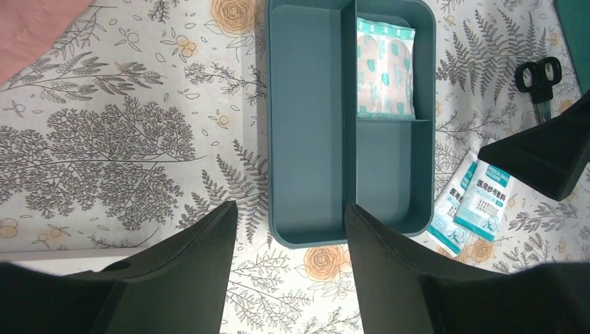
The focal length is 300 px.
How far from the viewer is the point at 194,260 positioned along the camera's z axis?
8.5cm

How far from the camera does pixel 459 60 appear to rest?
1.019ft

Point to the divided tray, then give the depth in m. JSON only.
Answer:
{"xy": [306, 104], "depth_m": 0.273}

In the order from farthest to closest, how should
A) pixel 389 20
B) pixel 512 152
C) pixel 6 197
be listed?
pixel 389 20
pixel 512 152
pixel 6 197

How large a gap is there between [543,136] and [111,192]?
13.70 inches

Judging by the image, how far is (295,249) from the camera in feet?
0.915

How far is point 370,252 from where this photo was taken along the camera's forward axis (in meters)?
0.099

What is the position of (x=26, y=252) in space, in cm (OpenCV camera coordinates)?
(-20.6, 6.3, 22.5)

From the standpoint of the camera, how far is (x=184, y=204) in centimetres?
25.3

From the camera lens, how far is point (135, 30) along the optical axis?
0.235 metres

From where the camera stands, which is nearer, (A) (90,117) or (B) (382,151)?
(A) (90,117)

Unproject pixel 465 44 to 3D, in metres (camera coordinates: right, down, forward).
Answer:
(0.178, -0.132, 0.311)

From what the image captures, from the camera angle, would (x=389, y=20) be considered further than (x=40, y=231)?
Yes

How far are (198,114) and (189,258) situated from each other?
191 mm

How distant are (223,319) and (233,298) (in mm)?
21

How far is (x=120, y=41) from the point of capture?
0.233m

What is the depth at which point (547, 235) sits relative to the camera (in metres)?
0.355

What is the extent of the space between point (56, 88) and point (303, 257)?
24.5cm

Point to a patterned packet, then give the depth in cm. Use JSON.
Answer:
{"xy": [385, 66], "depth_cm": 28.5}
